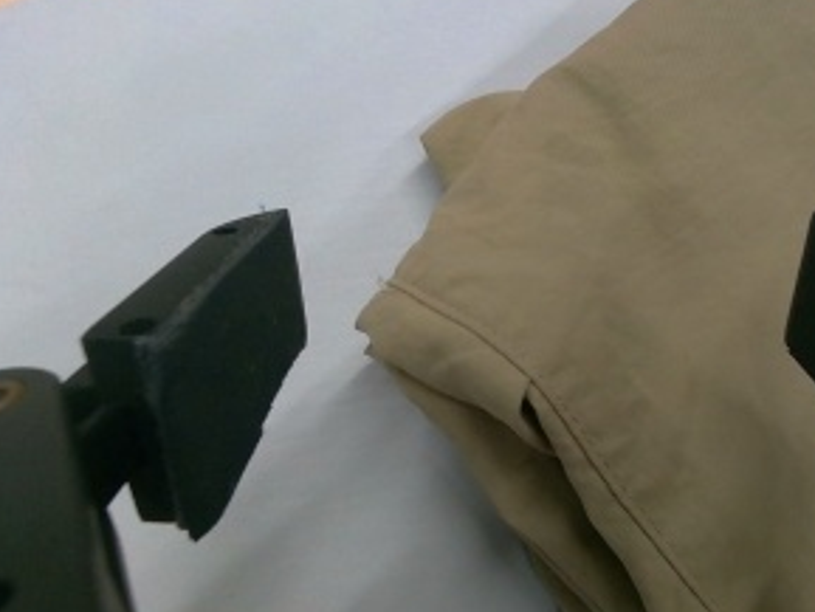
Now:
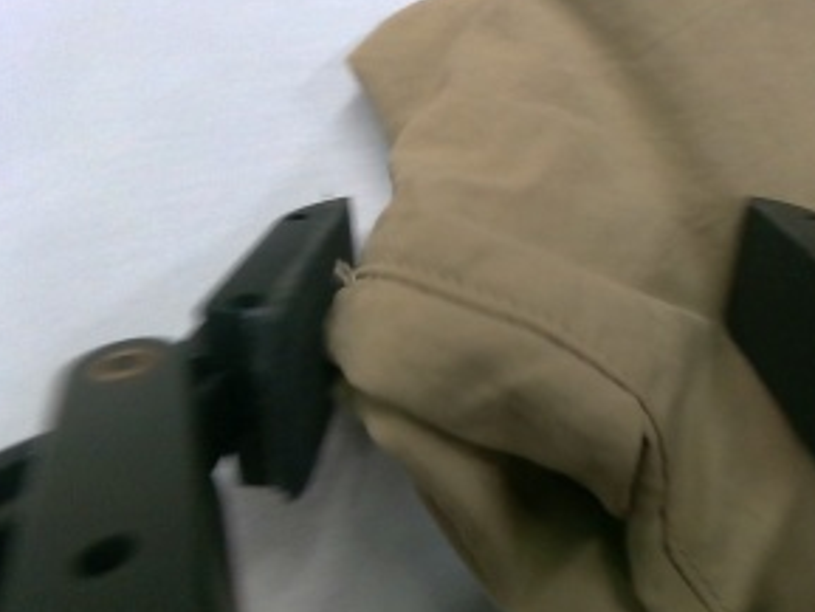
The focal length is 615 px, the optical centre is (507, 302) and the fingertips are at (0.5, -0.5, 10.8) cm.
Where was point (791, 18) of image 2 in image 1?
[731, 105]
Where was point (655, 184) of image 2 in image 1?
[643, 222]
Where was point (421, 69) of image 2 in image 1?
[472, 137]
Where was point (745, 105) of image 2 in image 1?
[703, 159]
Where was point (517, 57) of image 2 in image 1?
[541, 125]
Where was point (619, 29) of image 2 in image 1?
[610, 96]
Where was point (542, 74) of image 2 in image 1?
[558, 136]
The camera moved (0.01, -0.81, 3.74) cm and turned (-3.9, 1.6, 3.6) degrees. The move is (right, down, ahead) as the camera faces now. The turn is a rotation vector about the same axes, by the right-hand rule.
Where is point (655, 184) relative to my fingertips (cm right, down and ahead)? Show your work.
Same point in image 1: (643, 222)
Lens distortion: small
With the camera's turn undone = (643, 222) rotated by (3.9, -1.6, -3.6) degrees = (620, 172)
Shift in x = 620 - 655 = -35 px
Pixels from centre = 620 - 507 = 113 px
Depth = (focal length × move right - pixels from centre × move ahead) / shift = (615 × 0.01 - 113 × 3.74) / (-35) = (6.15 - 422.62) / (-35) = -416.47 / (-35) = 11.9 cm
Right of the camera = (x - centre x) × depth / focal length = (655 - 507) × 11.9 / 615 = 2.9 cm
Down from the camera = (y - centre y) × depth / focal length = (184 - 302) × 11.9 / 615 = -2.3 cm
Offset = (right, down, depth) - fingertips = (2.9, -2.3, 11.9) - (0.5, -0.5, 10.8) = (2.4, -1.8, 1.1) cm
If I closed now, would that point be between the fingertips? no
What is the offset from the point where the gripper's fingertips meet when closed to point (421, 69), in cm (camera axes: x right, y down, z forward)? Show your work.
Same point in image 1: (472, 137)
Lens distortion: small
With the camera's turn undone = (472, 137) rotated by (3.9, -1.6, -3.6) degrees = (442, 94)
Shift in y = 94 - 69 = 25 px
Pixels from centre = 94 - 302 = -208 px
Depth = (focal length × move down - pixels from centre × move ahead) / shift = (615 × (-0.81) - (-208) × 3.74) / 25 = (-498.15 - (-777.92)) / 25 = 279.77 / 25 = 11.2 cm
Right of the camera = (x - centre x) × depth / focal length = (421 - 507) × 11.2 / 615 = -1.6 cm
Down from the camera = (y - centre y) × depth / focal length = (69 - 302) × 11.2 / 615 = -4.2 cm
Offset = (right, down, depth) - fingertips = (-1.6, -4.2, 11.2) - (0.5, -0.5, 10.8) = (-2.1, -3.7, 0.4) cm
If I closed now, would that point be between the fingertips? no
